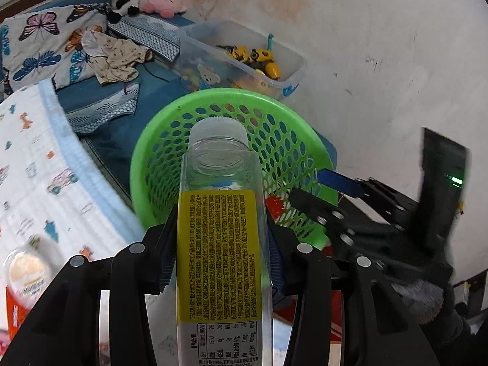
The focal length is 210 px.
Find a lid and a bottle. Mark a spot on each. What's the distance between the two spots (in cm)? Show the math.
Lid: pixel (211, 126), depth ≈ 12.5 cm
Bottle: pixel (223, 284), depth ≈ 7.5 cm
Offset in the image plane ≈ 7.2 cm
Depth offset = 12.5 - 7.5 = 5.0 cm
Distance = √(offset in the image plane² + depth offset²) = √(7.2² + 5.0²) = 8.8 cm
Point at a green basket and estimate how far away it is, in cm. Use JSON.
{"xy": [291, 151], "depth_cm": 32.8}
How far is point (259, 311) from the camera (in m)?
0.068
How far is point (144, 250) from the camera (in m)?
0.076
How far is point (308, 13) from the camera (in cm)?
57.7
